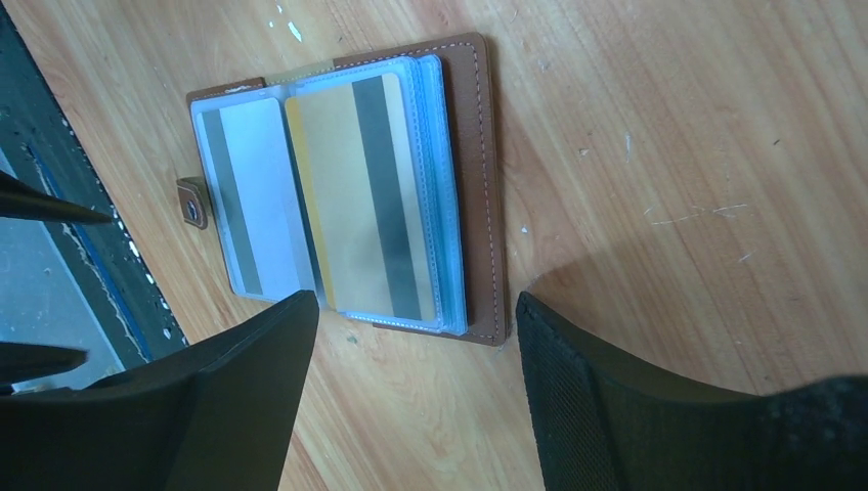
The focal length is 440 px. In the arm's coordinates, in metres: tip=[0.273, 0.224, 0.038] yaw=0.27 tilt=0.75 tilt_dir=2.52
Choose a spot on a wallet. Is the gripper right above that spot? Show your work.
Wallet: at (339, 209)
Going straight down, the gripper lands at: (424, 293)
Error right in the picture: about -0.037 m
Error up in the picture: about 0.026 m
Picture right, in the arm's axes = (cos(yaw), sin(yaw)) = (cos(0.27), sin(0.27)) = (0.964, 0.267)
Picture up, in the arm's axes = (-sin(yaw), cos(yaw)) = (-0.267, 0.964)
Move = error right * picture right + error up * picture up = -0.037 * (0.964, 0.267) + 0.026 * (-0.267, 0.964) = (-0.043, 0.015) m
New position = tip + move = (0.273, 0.224) + (-0.043, 0.015) = (0.230, 0.239) m
Distance to move = sqrt((-0.043)^2 + 0.015^2) = 0.046 m
Lined up (within 0.02 m)? 0.046 >= 0.02, so no
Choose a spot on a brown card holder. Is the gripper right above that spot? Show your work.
Brown card holder: at (462, 51)
Going straight down, the gripper lands at: (424, 293)
Error right in the picture: about 0.008 m
Error up in the picture: about 0.079 m
Picture right, in the arm's axes = (cos(yaw), sin(yaw)) = (cos(0.27), sin(0.27)) = (0.964, 0.267)
Picture up, in the arm's axes = (-sin(yaw), cos(yaw)) = (-0.267, 0.964)
Move = error right * picture right + error up * picture up = 0.008 * (0.964, 0.267) + 0.079 * (-0.267, 0.964) = (-0.013, 0.078) m
New position = tip + move = (0.273, 0.224) + (-0.013, 0.078) = (0.260, 0.302) m
Distance to move = sqrt((-0.013)^2 + 0.078^2) = 0.079 m
Lined up (within 0.02 m)? 0.079 >= 0.02, so no
